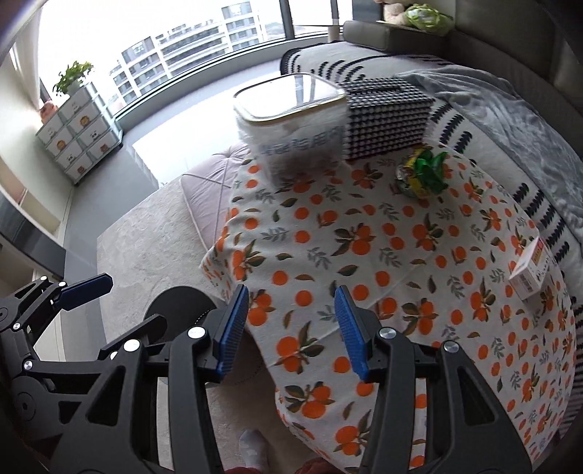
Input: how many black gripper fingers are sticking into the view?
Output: two
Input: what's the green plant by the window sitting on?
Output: it's sitting on top of the small white set of drawers.
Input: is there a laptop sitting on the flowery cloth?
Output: no, there's no laptop on the cloth.
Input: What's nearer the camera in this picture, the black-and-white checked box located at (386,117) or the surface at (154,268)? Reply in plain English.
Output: I'd say the black-and-white checked box located at (386,117).
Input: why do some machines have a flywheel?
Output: a flywheel stores spinning energy so the machine keeps turning smoothly.
